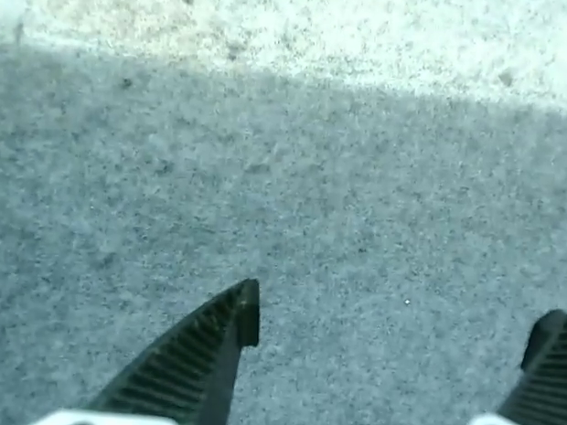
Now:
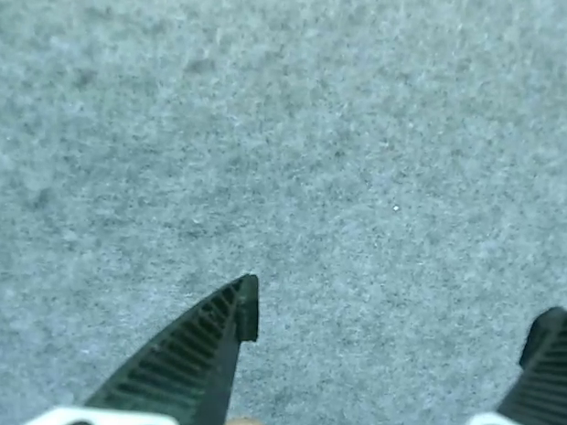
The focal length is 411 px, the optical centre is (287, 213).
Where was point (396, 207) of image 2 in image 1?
[408, 302]
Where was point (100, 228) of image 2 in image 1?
[152, 291]
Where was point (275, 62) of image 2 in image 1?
[317, 173]
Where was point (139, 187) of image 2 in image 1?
[192, 260]
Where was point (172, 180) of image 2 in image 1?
[221, 257]
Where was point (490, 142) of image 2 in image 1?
[486, 255]
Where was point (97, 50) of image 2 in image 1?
[179, 148]
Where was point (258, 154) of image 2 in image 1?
[295, 243]
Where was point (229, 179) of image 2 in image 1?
[269, 261]
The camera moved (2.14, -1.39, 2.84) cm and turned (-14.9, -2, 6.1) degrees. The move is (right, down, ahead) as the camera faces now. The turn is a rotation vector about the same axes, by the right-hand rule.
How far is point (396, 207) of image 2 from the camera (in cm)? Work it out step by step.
In image 1: (408, 302)
Lens distortion: small
With the camera's turn undone = (408, 302) rotated by (14.9, 2, -6.1) degrees = (425, 180)
Shift in x = 425 - 396 = 29 px
Pixels from centre = 425 - 287 = 138 px
Depth = (focal length * move right - pixels from centre * move ahead) / shift = (411 * 2.14 - 138 * 2.84) / 29 = (879.54 - 391.92) / 29 = 487.62 / 29 = 16.8 cm
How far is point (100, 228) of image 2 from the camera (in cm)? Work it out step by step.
In image 1: (152, 291)
Lens distortion: small
With the camera's turn undone = (152, 291) rotated by (14.9, 2, -6.1) degrees = (173, 196)
Shift in x = 173 - 100 = 73 px
Pixels from centre = 173 - 287 = -114 px
Depth = (focal length * move right - pixels from centre * move ahead) / shift = (411 * 2.14 - (-114) * 2.84) / 73 = (879.54 - (-323.76)) / 73 = 1203.3 / 73 = 16.5 cm
